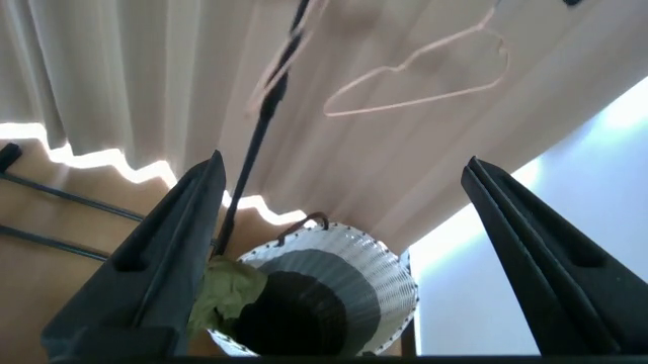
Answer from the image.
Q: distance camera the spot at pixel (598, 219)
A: The depth is 74.9 centimetres.
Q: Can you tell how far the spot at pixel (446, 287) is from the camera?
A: Around 110.9 centimetres.
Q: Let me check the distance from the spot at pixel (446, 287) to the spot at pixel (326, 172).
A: Around 57.6 centimetres, point to point.
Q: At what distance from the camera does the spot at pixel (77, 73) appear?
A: Approximately 90.5 centimetres.
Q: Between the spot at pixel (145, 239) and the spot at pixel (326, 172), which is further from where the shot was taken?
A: The more distant is the spot at pixel (326, 172).
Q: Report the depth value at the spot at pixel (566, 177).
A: It's 84.4 centimetres away.
